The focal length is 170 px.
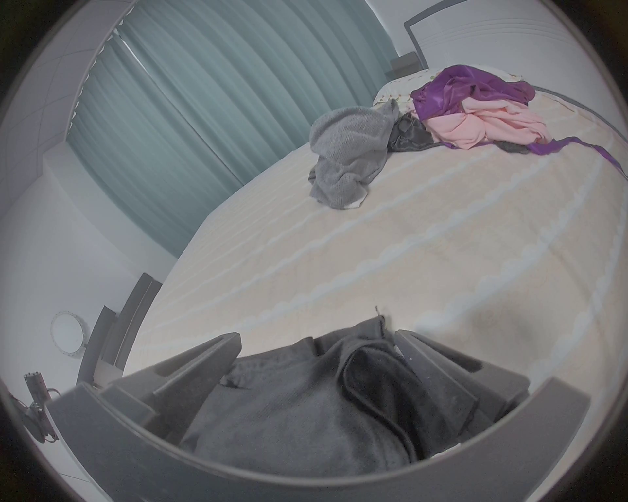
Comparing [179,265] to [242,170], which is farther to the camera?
[242,170]

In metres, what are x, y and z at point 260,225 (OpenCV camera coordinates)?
(-0.131, -0.065, 0.406)

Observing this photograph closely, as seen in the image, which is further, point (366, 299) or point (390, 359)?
point (366, 299)

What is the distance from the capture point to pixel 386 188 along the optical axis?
23.8cm

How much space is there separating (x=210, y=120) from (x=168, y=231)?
1.460 meters

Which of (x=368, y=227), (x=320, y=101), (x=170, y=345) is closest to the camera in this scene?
(x=368, y=227)

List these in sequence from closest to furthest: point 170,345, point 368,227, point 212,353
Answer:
point 212,353, point 368,227, point 170,345

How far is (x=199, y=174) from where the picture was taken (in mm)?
1321

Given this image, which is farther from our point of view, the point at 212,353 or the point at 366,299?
the point at 366,299

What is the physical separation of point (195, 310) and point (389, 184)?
46.1 centimetres

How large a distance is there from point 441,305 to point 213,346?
0.499 feet

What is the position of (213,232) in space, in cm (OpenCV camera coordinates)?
(-45.2, -8.3, 69.5)

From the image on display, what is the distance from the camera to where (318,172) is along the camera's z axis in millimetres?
259

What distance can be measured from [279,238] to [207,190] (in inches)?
63.16

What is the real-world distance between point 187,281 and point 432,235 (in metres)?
0.645

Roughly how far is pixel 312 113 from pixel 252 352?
1479 millimetres

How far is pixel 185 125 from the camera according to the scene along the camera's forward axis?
996mm

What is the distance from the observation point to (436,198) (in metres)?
0.172

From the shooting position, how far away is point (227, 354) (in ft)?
0.240

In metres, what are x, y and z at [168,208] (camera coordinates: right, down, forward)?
(-1.632, -0.487, 1.510)

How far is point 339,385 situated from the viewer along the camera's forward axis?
99mm

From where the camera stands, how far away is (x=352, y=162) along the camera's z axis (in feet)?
0.812

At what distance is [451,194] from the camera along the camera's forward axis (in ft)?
0.535
